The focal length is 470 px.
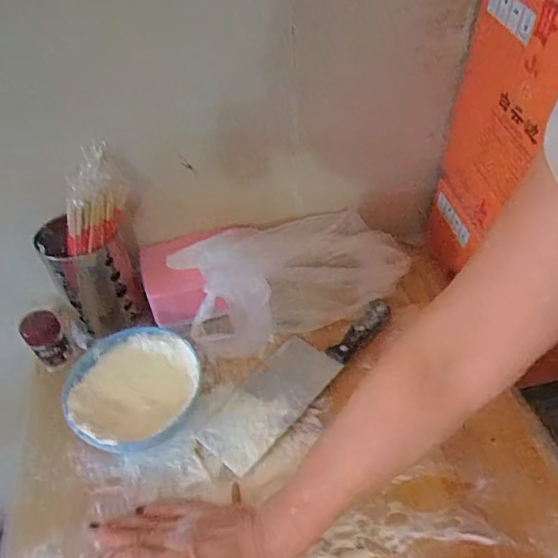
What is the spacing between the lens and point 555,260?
26.7cm

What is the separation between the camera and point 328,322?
63.0cm

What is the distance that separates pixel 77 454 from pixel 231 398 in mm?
180

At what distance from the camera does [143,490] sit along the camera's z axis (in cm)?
50.1

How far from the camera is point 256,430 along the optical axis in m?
0.534

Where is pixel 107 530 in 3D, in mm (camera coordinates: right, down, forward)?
(-164, 239, 449)

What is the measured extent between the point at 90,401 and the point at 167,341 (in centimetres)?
10.4

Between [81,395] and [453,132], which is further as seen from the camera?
[453,132]

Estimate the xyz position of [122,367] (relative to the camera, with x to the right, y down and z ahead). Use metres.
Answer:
(-0.184, 0.104, 0.553)

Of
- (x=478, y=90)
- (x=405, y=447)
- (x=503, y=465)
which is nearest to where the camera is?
(x=405, y=447)

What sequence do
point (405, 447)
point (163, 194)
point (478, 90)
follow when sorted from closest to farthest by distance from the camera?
point (405, 447) → point (478, 90) → point (163, 194)

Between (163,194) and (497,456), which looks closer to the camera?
(497,456)

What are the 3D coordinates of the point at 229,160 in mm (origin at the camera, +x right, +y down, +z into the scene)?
(-66, -161, 637)

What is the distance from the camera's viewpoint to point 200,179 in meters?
0.670

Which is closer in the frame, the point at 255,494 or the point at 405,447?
the point at 405,447

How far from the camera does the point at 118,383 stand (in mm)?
548

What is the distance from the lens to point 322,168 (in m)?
0.685

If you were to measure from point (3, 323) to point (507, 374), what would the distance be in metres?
0.739

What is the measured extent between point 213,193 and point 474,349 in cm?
48.4

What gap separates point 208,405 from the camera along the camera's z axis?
22.03 inches

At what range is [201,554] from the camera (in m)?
0.410

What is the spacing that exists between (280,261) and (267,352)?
120mm

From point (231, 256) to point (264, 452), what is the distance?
23.7cm
